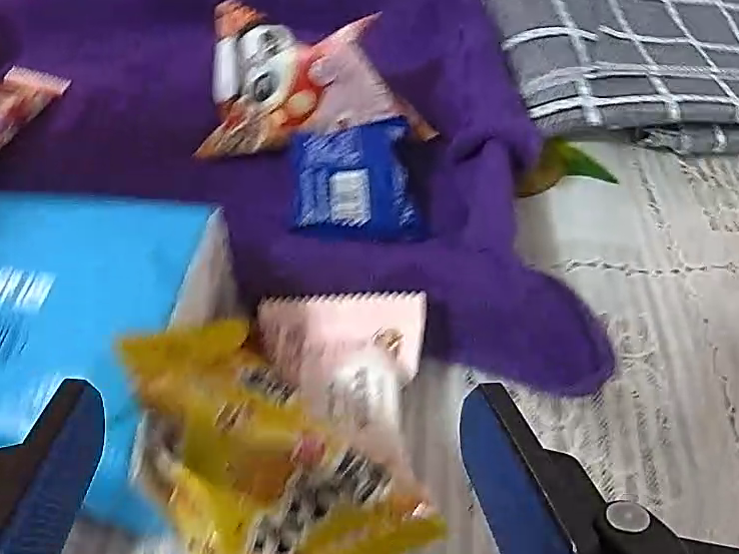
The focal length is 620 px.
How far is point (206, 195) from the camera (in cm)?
26.9
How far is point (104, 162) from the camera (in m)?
0.293
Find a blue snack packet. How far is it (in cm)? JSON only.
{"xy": [350, 175], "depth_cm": 24.2}
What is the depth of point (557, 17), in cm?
27.4
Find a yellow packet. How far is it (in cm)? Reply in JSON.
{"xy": [283, 505], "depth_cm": 13.8}
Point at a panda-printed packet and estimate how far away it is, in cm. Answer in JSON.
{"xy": [278, 84], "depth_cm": 25.8}
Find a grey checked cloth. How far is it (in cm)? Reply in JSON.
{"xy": [696, 3], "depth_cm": 28.7}
